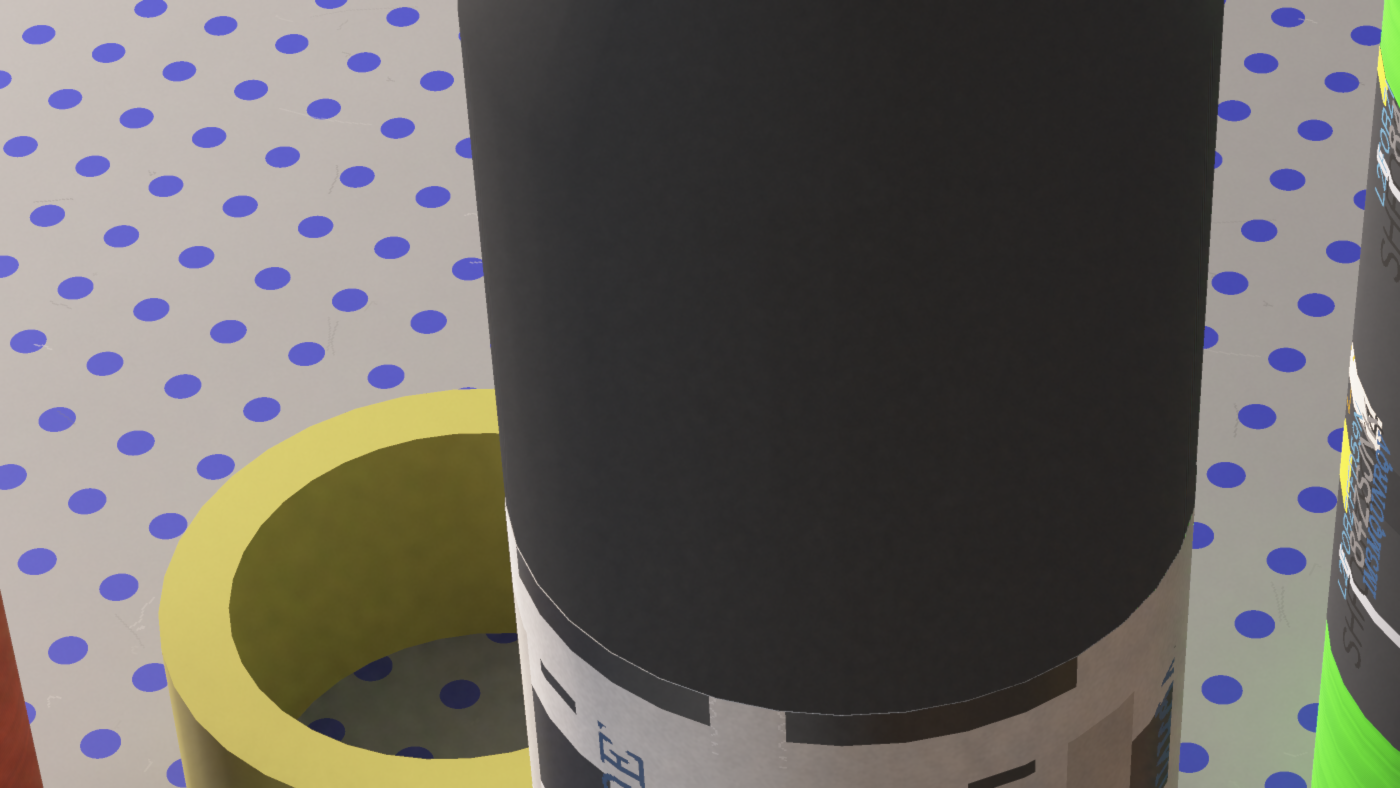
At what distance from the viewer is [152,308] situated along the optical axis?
77.3 centimetres

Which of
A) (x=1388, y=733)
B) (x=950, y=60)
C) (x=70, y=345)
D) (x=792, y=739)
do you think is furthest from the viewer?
(x=70, y=345)

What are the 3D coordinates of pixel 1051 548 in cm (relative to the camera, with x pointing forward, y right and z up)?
(46.0, 4.1, -1.8)

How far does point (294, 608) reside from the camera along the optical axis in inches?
26.53

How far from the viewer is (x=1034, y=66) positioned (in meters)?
0.419

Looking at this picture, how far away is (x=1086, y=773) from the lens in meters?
0.491

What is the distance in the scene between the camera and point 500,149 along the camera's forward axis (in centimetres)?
44.2

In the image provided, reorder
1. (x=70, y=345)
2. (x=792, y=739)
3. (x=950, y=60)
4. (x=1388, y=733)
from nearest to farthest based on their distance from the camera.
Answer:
(x=950, y=60) → (x=792, y=739) → (x=1388, y=733) → (x=70, y=345)

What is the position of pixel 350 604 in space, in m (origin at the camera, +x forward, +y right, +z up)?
(0.686, -0.061, -0.037)

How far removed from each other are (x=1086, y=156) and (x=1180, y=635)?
99 mm

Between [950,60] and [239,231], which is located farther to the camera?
[239,231]

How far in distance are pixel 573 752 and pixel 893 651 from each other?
57 millimetres

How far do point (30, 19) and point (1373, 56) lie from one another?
0.286m

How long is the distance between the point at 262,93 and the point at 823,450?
40.4 centimetres

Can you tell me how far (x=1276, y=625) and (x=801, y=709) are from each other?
0.243 meters

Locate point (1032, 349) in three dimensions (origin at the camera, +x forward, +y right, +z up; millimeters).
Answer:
(437, 37, 5)

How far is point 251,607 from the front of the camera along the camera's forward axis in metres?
0.658

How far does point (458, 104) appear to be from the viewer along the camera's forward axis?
819mm

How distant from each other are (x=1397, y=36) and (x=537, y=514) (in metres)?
0.152

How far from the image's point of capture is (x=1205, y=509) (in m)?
0.718

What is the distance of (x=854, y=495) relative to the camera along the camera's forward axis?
44.5cm

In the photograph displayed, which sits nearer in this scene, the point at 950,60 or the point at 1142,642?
the point at 950,60

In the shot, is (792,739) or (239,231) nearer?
(792,739)
